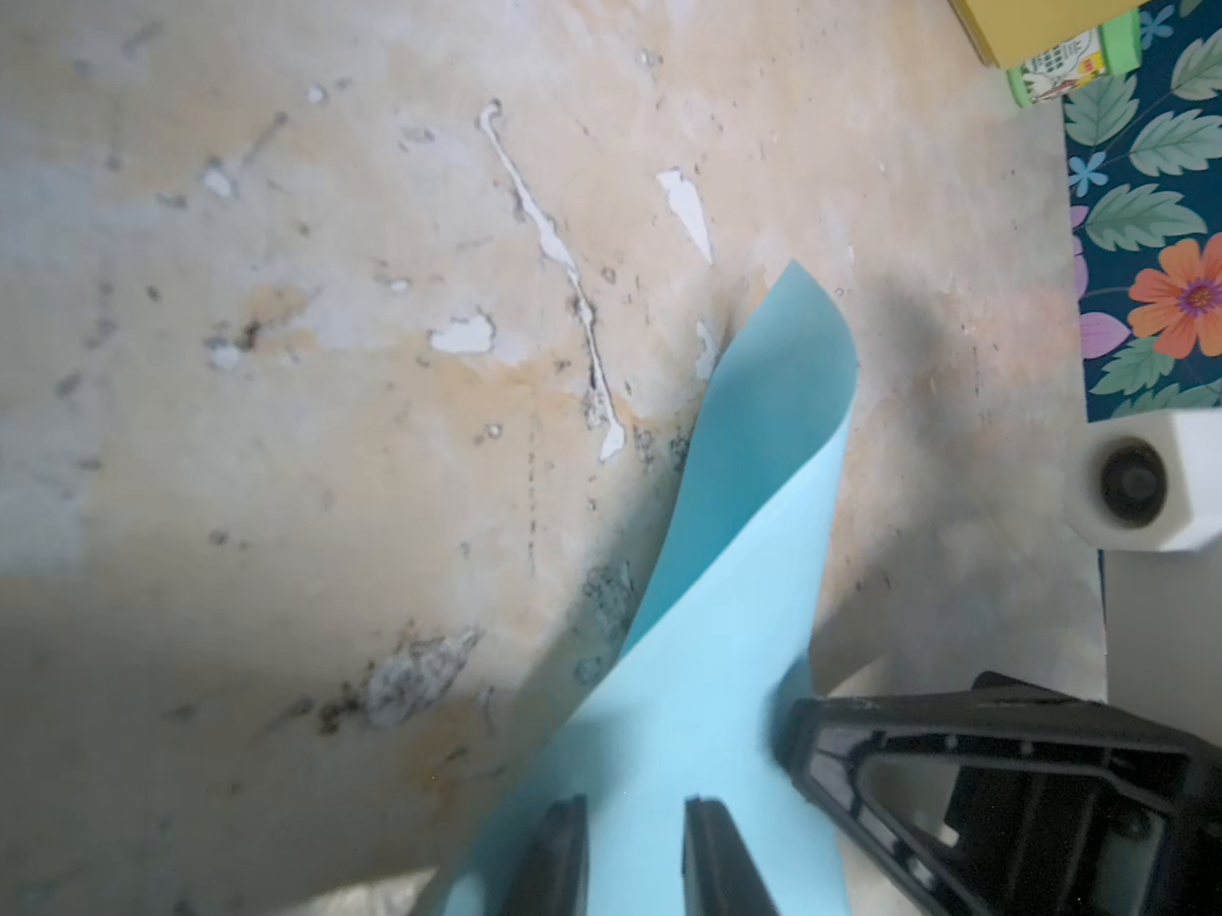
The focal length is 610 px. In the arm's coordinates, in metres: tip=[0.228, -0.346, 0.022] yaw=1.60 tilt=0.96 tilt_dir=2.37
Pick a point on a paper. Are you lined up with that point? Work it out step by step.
Paper: at (737, 522)
Spot straight below the gripper: (609, 815)
Offset right in the image ≈ 0.024 m
Offset up in the image ≈ 0.046 m
Image right, in the arm's axes = (cos(yaw), sin(yaw)) = (cos(1.60), sin(1.60)) = (-0.029, 1.000)
Image up, in the arm's axes = (-sin(yaw), cos(yaw)) = (-1.000, -0.029)
Move = offset right * image right + offset up * image up = 0.024 * (-0.029, 1.000) + 0.046 * (-1.000, -0.029) = (-0.047, 0.023) m
New position = tip + move = (0.228, -0.346) + (-0.047, 0.023) = (0.181, -0.323) m
Distance to move = sqrt((-0.047)^2 + 0.023^2) = 0.052 m
Lined up (within 0.02 m)? 0.052 >= 0.02, so no
